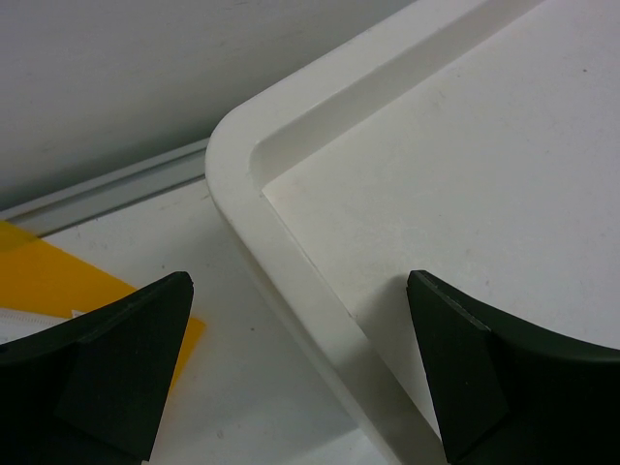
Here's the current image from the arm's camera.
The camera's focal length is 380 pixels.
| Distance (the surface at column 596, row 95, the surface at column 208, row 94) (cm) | 32.7 |
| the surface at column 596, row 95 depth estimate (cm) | 16.9 |
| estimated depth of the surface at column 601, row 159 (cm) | 16.4 |
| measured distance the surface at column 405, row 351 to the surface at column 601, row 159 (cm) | 12.0 |
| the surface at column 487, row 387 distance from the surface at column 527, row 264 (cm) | 8.4 |
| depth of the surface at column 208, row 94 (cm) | 38.3 |
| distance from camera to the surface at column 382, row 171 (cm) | 16.1 |
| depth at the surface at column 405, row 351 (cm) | 15.2 |
